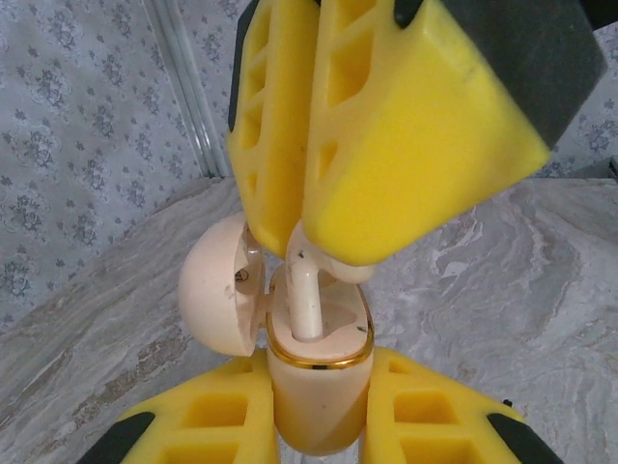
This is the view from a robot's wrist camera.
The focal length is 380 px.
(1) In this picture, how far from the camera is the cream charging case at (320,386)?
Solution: Roughly 0.068 meters.
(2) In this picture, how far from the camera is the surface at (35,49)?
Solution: Roughly 0.498 meters.
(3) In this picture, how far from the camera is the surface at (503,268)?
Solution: Roughly 0.407 meters.
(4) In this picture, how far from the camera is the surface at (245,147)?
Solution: Roughly 0.091 meters.
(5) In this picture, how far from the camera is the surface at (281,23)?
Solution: Roughly 0.081 meters.
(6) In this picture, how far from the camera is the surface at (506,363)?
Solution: Roughly 0.311 meters.
